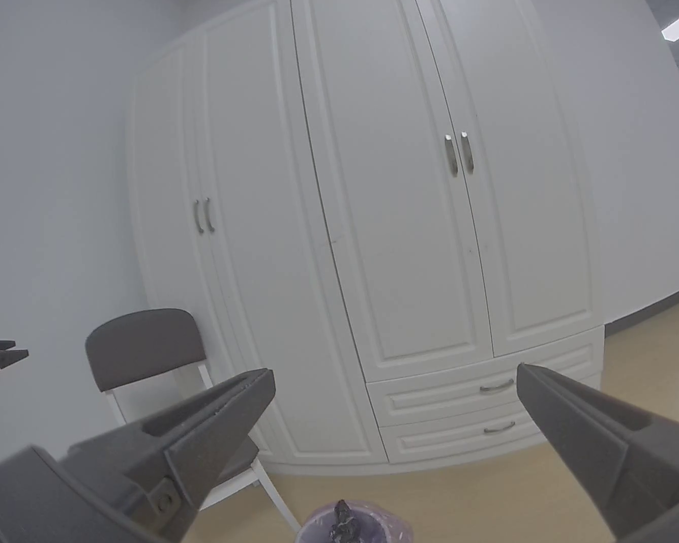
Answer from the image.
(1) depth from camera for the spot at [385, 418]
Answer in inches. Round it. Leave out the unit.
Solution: 32
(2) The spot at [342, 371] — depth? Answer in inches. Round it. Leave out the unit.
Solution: 32
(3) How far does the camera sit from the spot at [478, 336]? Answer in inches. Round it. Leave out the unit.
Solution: 27
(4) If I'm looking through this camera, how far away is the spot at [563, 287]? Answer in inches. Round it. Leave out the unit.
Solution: 24
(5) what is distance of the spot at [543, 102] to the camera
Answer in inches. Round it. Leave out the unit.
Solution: 20
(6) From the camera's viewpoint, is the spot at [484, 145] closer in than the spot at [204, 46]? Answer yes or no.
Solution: Yes.
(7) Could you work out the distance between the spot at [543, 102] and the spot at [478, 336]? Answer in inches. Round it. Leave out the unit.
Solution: 28
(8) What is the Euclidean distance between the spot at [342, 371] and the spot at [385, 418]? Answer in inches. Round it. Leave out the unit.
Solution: 9
